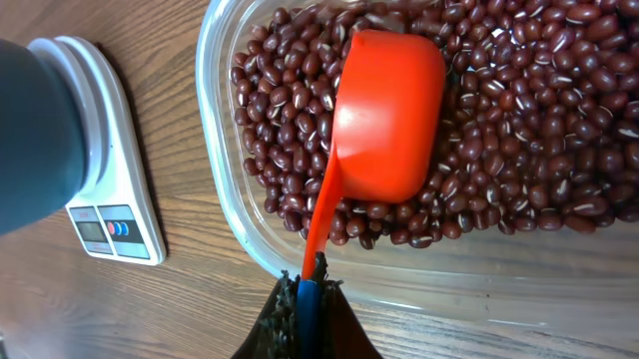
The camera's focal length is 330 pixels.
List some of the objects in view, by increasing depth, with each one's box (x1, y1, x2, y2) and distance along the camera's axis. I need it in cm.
clear plastic container: [196, 0, 639, 333]; 13.4 cm
dark gray cup: [0, 40, 86, 235]; 23.3 cm
white kitchen scale: [28, 36, 166, 265]; 30.7 cm

